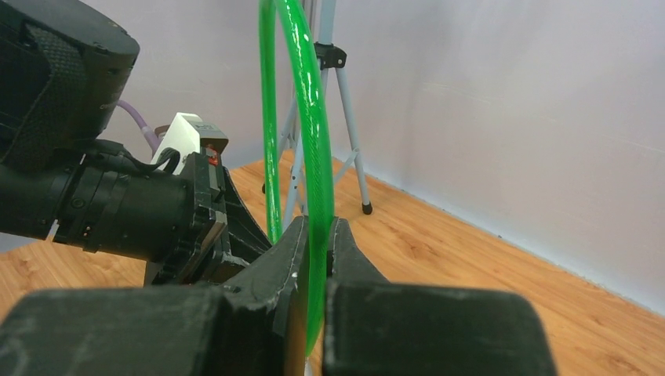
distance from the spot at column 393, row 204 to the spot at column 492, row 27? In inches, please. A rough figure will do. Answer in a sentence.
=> My estimate is 15 inches.
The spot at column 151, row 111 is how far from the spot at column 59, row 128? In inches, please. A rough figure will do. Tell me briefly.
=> Roughly 21 inches.
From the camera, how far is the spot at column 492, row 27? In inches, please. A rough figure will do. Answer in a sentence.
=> The camera is 23 inches from the spot at column 492, row 27.
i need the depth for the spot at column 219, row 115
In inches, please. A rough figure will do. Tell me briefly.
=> Looks like 29 inches.
